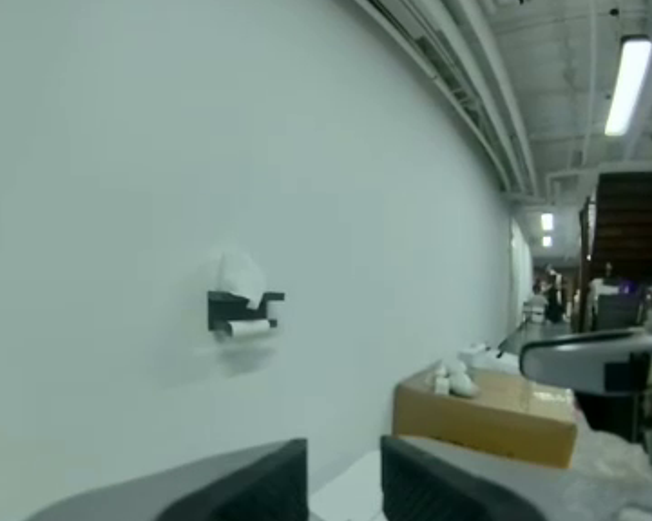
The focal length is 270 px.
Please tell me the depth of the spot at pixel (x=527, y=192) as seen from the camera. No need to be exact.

322 centimeters

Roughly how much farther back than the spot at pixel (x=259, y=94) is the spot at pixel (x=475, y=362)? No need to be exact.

75 centimeters

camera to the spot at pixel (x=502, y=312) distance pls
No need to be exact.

315 centimeters

